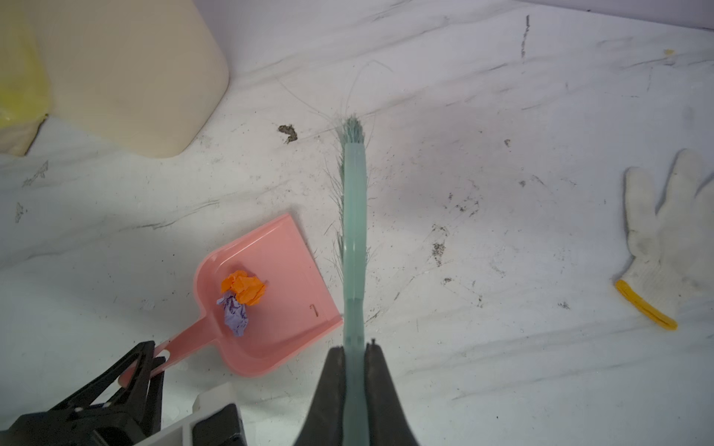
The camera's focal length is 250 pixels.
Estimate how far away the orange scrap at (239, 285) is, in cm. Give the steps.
Physical span ≈ 4.5 cm
Edges: (227, 278), (260, 297)
Apparent span = √((260 - 227)² + (297 - 278)²) = 38 px
Depth = focal length · physical span / apparent span = 250 · 4.5 / 38 = 29.6 cm
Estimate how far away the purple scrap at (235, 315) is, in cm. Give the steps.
Physical span ≈ 4.3 cm
Edges: (221, 298), (245, 327)
Apparent span = √((245 - 221)² + (327 - 298)²) = 38 px
Depth = focal length · physical span / apparent span = 250 · 4.3 / 38 = 28.3 cm
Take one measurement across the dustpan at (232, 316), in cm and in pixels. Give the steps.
Physical span ≈ 14.3 cm
Edges: (203, 260), (263, 373)
Apparent span = √((263 - 203)² + (373 - 260)²) = 128 px
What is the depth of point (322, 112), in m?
0.362
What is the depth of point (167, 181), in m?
0.353
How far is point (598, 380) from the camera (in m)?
0.282
